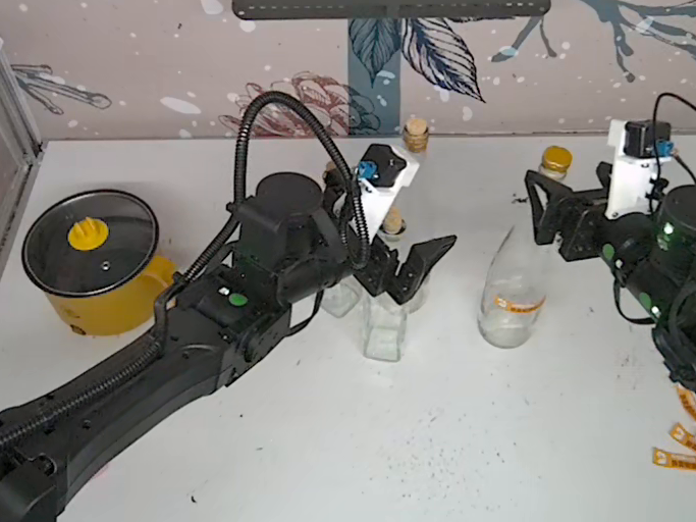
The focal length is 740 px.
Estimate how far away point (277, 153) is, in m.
1.260
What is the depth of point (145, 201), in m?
0.996
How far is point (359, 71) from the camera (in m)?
1.182
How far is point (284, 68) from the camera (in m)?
1.174
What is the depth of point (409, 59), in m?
1.172
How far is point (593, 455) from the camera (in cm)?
88.8
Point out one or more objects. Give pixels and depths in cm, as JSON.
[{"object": "yellow pot with glass lid", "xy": [95, 260], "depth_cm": 92.4}]
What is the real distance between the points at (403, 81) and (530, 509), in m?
0.657
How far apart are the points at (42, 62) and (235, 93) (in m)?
0.302
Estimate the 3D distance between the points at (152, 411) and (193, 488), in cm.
39.8
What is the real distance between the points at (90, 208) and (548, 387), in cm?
65.0
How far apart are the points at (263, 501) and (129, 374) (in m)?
0.427
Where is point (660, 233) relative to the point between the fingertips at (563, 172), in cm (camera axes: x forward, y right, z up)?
-18.3, 2.5, -5.7
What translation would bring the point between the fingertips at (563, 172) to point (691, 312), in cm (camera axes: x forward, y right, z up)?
-18.4, 4.9, -12.0
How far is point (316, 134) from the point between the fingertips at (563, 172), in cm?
29.3
